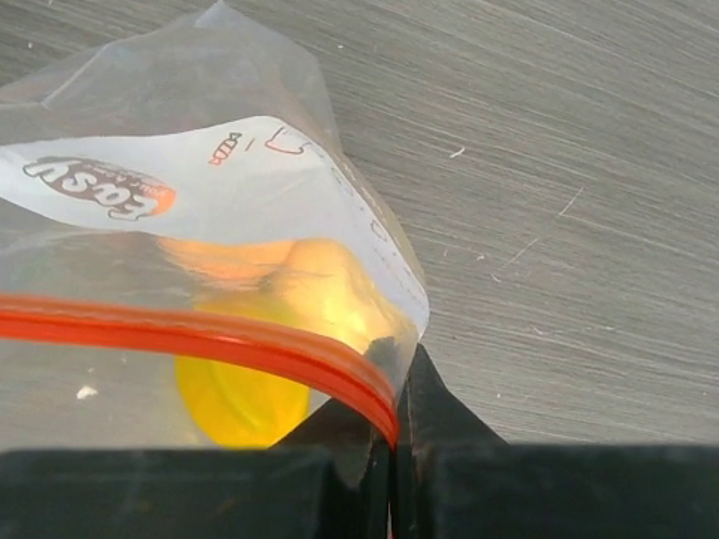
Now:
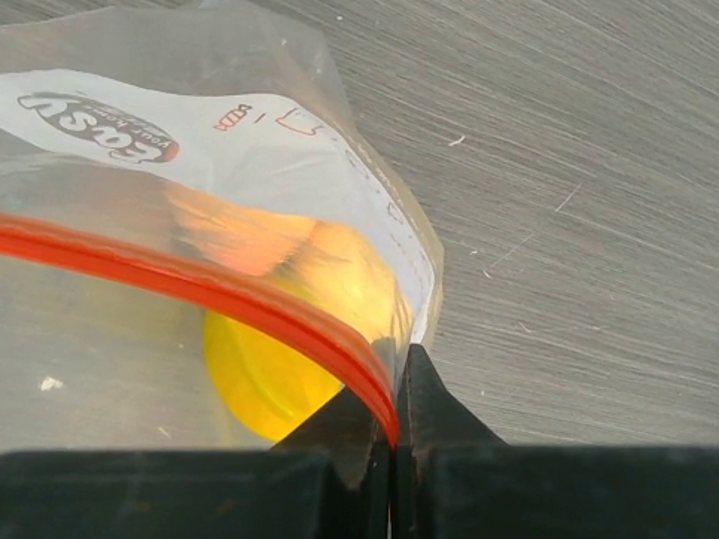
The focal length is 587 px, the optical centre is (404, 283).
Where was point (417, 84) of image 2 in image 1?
[416, 101]
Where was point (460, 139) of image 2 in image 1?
[460, 150]
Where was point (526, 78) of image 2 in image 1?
[520, 90]
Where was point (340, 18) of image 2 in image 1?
[340, 46]
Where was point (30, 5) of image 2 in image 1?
[66, 52]
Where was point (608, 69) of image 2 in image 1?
[601, 77]
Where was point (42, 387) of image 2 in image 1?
[78, 395]
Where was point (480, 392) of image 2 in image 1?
[495, 394]
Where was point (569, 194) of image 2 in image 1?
[571, 198]
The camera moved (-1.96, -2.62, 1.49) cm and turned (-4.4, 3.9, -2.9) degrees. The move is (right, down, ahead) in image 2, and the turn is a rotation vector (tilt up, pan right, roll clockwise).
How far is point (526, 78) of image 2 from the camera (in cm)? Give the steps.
In image 1: (520, 90)
Lens distortion: small
Without the rotation = (520, 90) rotated by (4.4, -3.9, 2.9) degrees = (493, 47)
Shift in x = 493 − 526 = -33 px
Pixels from centre = 493 − 404 = 89 px
Depth = (focal length × move right − pixels from centre × move ahead) ÷ shift = (587 × (-1.96) − 89 × 1.49) ÷ (-33) = (-1150.52 − 132.61) ÷ (-33) = -1283.13 ÷ (-33) = 38.9 cm
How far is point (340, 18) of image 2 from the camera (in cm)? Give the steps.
In image 1: (340, 46)
Lens distortion: small
Without the rotation = (340, 46) rotated by (4.4, -3.9, 2.9) degrees = (310, -15)
Shift in y = -15 − 18 = -33 px
Pixels from centre = -15 − 283 = -298 px
Depth = (focal length × move down − pixels from centre × move ahead) ÷ shift = (587 × (-2.62) − (-298) × 1.49) ÷ (-33) = (-1537.94 − (-444.02)) ÷ (-33) = -1093.92 ÷ (-33) = 33.1 cm
